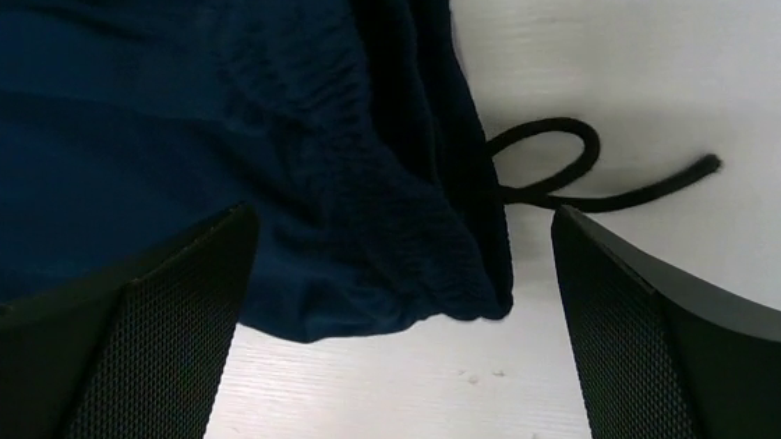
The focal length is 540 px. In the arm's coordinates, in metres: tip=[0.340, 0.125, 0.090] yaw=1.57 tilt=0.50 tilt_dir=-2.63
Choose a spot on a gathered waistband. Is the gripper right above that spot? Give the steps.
Gathered waistband: pixel (384, 186)
Spot straight below the gripper: (456, 125)
Error right in the picture ~ -0.019 m
Error up in the picture ~ -0.013 m
Picture right, in the arm's axes = (cos(yaw), sin(yaw)) = (cos(1.57), sin(1.57)) = (0.001, 1.000)
Picture up, in the arm's axes = (-sin(yaw), cos(yaw)) = (-1.000, 0.001)
Move = error right * picture right + error up * picture up = -0.019 * (0.001, 1.000) + (-0.013) * (-1.000, 0.001) = (0.013, -0.019) m
New position = tip + move = (0.340, 0.125) + (0.013, -0.019) = (0.353, 0.106) m
Length of the move = sqrt(0.013**2 + (-0.019)**2) = 0.023 m
Lined up (within 0.02 m)? 0.023 >= 0.02, so no
